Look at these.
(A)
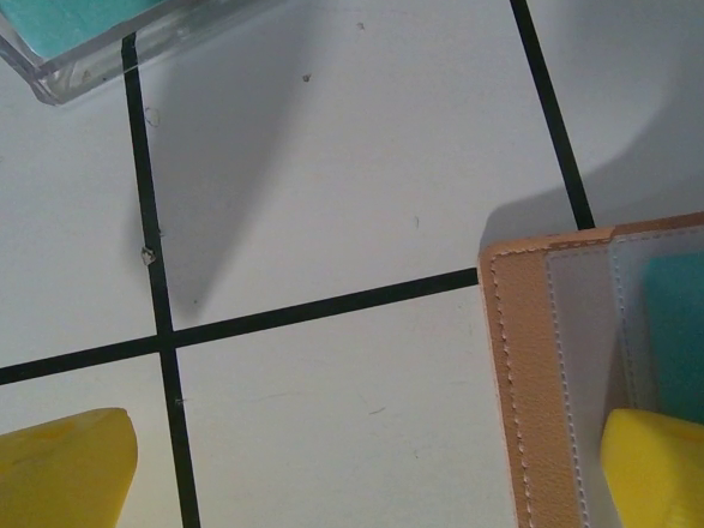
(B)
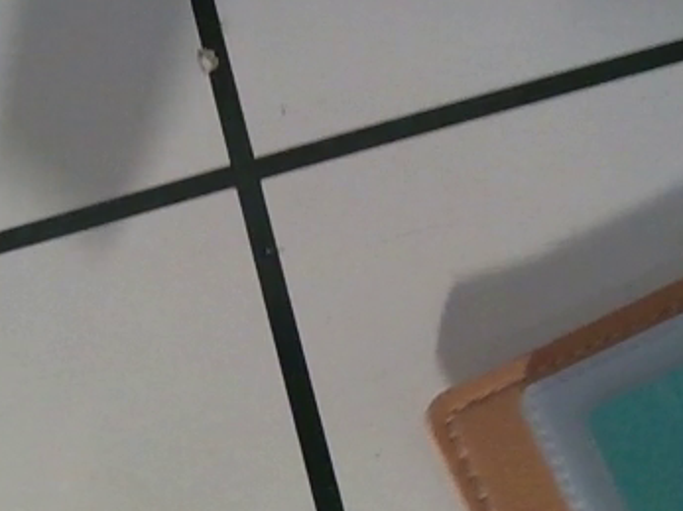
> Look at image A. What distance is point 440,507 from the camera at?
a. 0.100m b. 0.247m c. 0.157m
a
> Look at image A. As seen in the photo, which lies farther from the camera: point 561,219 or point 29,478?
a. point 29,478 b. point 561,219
b
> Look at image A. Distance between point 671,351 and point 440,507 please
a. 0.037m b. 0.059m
b
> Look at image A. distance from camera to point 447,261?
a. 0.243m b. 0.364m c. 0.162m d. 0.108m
d
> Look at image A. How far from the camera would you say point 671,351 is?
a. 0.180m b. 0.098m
b
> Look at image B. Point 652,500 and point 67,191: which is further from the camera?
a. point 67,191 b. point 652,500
a
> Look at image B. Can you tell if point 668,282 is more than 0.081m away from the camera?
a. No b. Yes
b
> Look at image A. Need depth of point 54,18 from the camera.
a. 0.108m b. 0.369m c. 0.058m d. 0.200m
a
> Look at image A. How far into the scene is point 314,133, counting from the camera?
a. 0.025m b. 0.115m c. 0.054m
b
